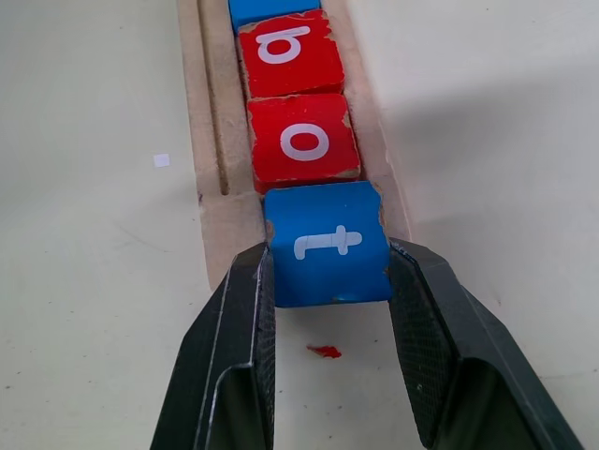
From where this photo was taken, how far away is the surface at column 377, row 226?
Roughly 9.2 cm.
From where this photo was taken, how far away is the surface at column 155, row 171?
Roughly 11.8 cm.
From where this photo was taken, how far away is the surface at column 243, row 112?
Roughly 11.7 cm.
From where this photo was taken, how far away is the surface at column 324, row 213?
Roughly 9.3 cm.
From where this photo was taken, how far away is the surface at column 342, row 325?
Roughly 10.3 cm.
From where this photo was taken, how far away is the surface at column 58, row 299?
Roughly 10.9 cm.
